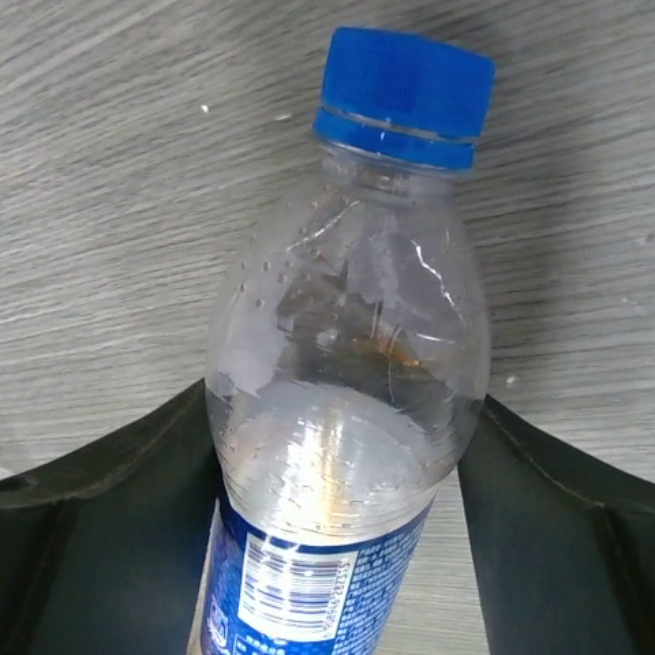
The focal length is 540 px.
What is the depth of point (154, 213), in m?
0.16
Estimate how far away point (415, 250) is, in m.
0.10
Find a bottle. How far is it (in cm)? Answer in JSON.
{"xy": [350, 369], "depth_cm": 10.4}
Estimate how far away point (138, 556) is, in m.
0.09
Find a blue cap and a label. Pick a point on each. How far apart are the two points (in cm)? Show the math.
Blue cap: at (404, 96), depth ≈ 9.0 cm
Label: at (283, 597), depth ≈ 12.0 cm
Difference in the image plane ≈ 10.3 cm
Depth difference = 12.0 − 9.0 = 3.0 cm
Straight-line distance = √(difference in the image plane² + depth difference²) = √(10.3² + 3.0²) = 10.7 cm
